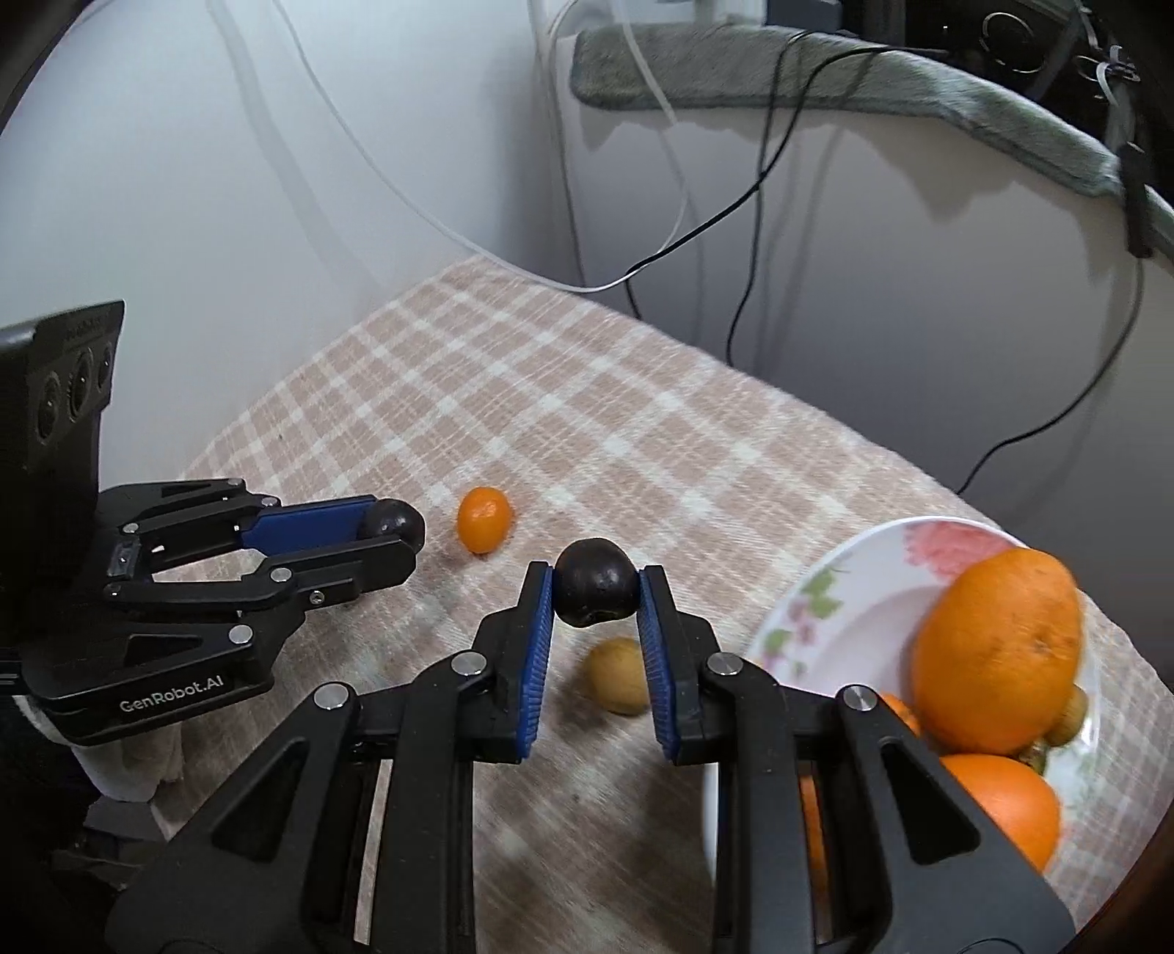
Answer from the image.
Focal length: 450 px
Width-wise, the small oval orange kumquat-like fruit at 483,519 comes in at 0.025m.
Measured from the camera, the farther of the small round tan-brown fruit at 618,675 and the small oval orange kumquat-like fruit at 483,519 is the small oval orange kumquat-like fruit.
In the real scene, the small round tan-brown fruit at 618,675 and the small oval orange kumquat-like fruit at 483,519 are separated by 0.086m, point to point.
